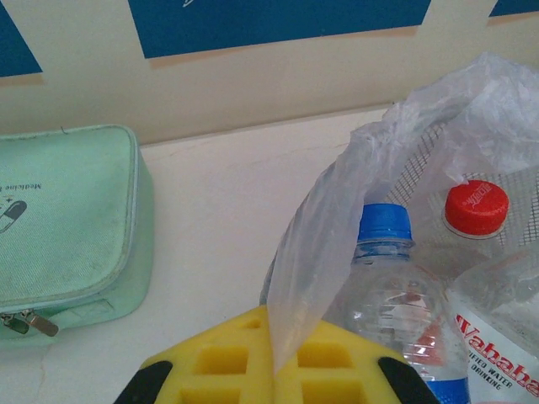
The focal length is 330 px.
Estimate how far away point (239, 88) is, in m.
0.509
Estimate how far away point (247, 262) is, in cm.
40.9
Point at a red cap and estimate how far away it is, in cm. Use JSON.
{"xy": [476, 207], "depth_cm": 16.6}
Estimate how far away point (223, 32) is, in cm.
43.4
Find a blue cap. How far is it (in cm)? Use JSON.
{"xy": [385, 221], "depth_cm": 15.2}
